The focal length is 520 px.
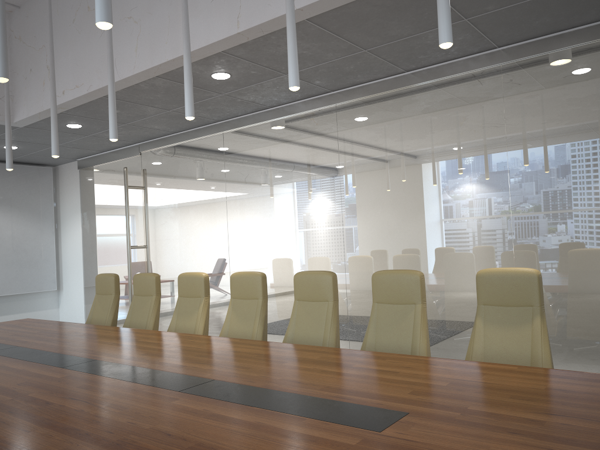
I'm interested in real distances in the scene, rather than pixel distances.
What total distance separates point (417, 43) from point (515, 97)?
44.8 inches

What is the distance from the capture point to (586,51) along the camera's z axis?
4.78m

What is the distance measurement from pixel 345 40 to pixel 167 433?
3.81 m

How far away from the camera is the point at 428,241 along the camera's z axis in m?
5.73

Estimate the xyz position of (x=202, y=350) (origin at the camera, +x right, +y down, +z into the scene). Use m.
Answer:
(-0.73, 0.93, 3.87)

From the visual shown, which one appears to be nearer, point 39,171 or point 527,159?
point 527,159

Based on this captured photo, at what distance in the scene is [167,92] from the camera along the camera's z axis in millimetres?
6119

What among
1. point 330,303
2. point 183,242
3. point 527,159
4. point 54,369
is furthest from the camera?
point 183,242

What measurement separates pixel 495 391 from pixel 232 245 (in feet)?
17.9

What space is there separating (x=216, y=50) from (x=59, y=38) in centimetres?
266

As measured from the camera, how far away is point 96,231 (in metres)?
9.73

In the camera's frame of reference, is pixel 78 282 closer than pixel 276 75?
No

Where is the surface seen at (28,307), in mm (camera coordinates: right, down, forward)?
(-5310, 1621, 10160)

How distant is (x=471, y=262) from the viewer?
543 cm

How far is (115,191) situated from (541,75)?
23.6 feet

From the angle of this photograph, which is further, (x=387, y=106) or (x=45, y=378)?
(x=387, y=106)

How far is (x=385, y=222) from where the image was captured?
605 centimetres

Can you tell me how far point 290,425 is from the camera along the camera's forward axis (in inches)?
85.3

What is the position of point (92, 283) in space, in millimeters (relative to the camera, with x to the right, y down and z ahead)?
(-3913, 1101, 9817)

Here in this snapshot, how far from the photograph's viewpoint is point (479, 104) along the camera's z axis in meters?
5.38

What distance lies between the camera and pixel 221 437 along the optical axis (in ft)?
6.80

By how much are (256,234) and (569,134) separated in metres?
4.07

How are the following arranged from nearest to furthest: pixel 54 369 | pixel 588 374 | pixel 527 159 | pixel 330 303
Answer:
pixel 588 374, pixel 54 369, pixel 330 303, pixel 527 159
